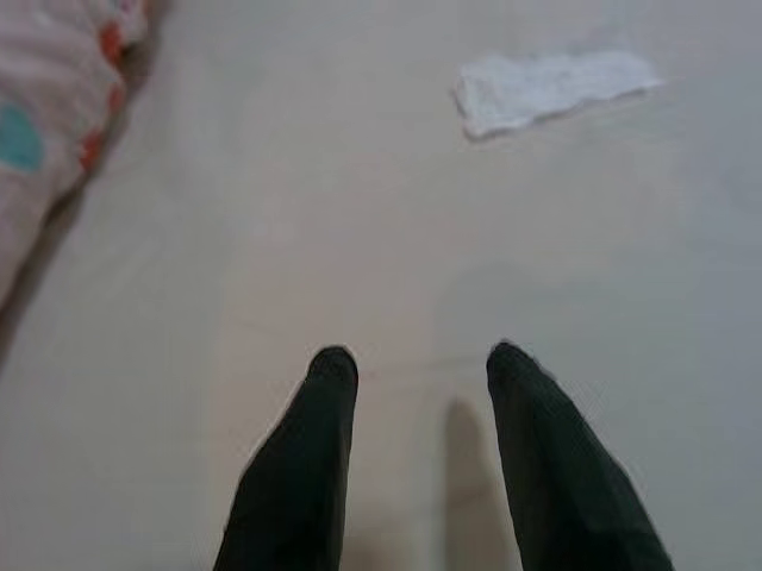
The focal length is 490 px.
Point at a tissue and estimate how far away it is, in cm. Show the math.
Position in the image: (548, 89)
Edge pixels: (457, 107), (631, 53)
Size in the image = √((631 - 457)² + (107 - 53)²) = 182 px
Physical size ≈ 8.9 cm
Depth = focal length × physical size / size in the image = 490 × 8.9 / 182 = 24.0 cm
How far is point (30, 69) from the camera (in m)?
0.213
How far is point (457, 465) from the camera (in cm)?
13.4
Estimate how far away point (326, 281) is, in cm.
18.6
